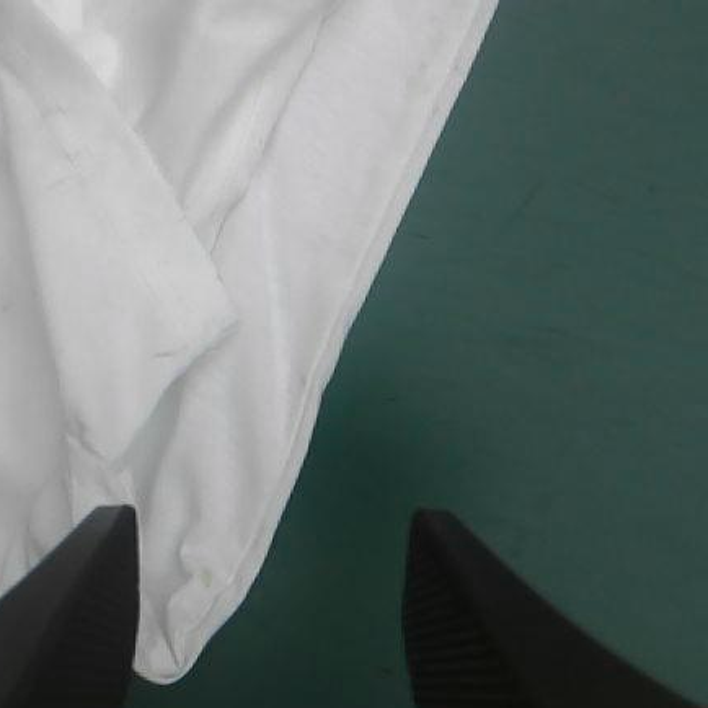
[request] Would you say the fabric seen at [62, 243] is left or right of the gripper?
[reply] Left, judging by the image.
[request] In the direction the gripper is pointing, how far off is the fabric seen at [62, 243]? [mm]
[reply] Roughly 162 mm ahead of the tips.
